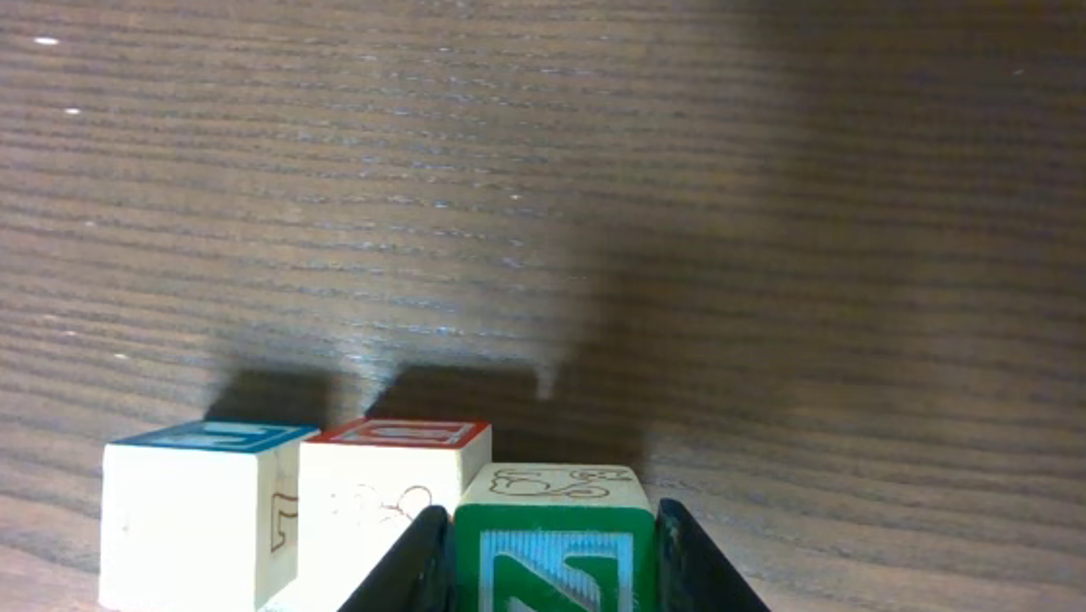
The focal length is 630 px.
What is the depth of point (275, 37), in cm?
14.1
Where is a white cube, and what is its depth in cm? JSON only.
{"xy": [202, 477], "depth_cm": 11.1}
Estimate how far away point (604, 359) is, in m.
0.135
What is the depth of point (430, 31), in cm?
13.8
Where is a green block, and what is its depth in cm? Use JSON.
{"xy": [554, 521], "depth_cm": 8.3}
